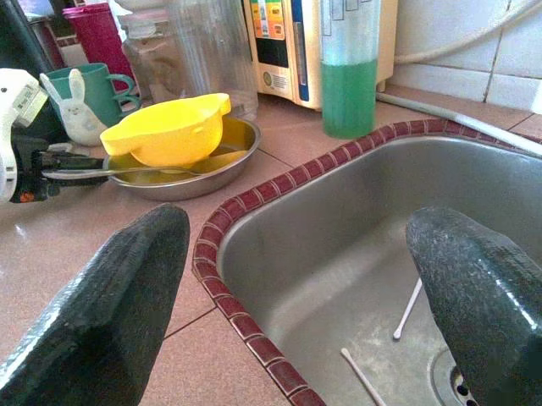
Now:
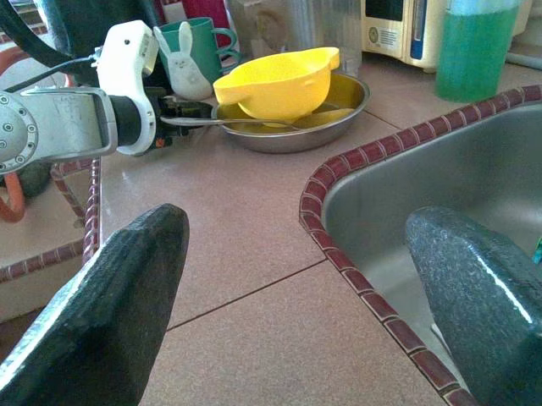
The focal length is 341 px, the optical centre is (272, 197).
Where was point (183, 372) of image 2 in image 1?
out of view
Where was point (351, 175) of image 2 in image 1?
[248, 216]
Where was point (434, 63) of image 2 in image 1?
[320, 105]
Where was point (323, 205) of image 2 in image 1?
[218, 250]
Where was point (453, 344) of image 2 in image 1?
on the gripper
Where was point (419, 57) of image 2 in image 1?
[307, 99]
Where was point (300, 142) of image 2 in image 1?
[194, 188]
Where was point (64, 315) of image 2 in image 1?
on the gripper
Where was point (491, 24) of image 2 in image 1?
[357, 74]
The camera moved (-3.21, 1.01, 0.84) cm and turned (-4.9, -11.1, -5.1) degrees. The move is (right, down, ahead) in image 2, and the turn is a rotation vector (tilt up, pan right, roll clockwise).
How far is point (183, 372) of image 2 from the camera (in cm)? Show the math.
In image 1: out of view, so can't triangulate
Depth ≈ 16.7 cm
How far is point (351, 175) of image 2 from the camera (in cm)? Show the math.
In image 1: (248, 216)
Lens distortion: small
With the camera's turn undone = (248, 216) rotated by (4.9, 11.1, 5.1) degrees = (314, 188)
Shift in x = 314 - 351 = -37 px
Pixels from centre = 314 - 272 = 42 px
Depth = (focal length * move right - pixels from centre * move ahead) / shift = (341 * (-3.21) - 42 * 0.84) / (-37) = (-1094.61 - 35.28) / (-37) = -1129.89 / (-37) = 30.5 cm
